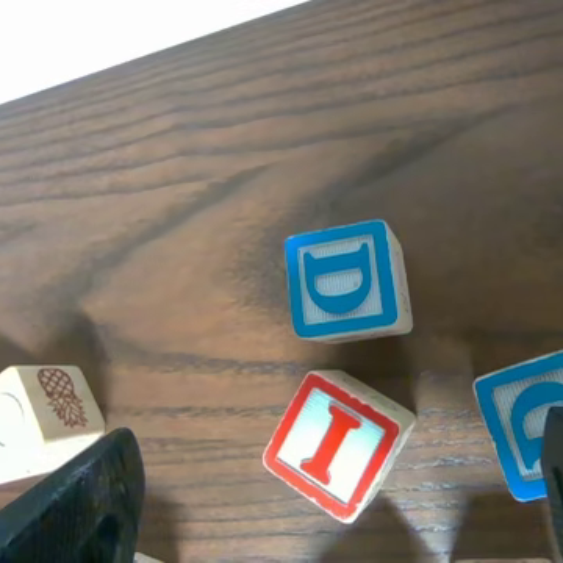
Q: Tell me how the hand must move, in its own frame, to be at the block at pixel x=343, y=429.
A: 4 millimeters right; 21 millimeters down; 34 millimeters forward
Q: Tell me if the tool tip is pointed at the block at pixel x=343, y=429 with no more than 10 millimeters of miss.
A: no
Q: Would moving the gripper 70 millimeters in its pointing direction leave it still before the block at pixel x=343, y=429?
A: no
